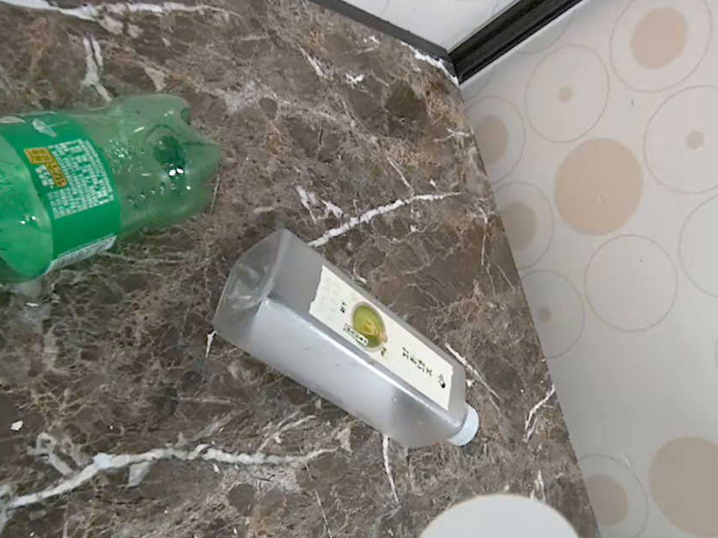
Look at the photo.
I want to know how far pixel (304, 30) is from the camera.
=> About 19.6 inches.
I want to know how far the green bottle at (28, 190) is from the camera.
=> About 9.4 inches.
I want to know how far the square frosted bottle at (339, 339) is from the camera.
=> About 12.9 inches.
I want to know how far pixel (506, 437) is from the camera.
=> About 20.2 inches.
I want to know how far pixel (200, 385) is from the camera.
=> About 12.8 inches.
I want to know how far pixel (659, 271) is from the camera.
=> About 23.7 inches.
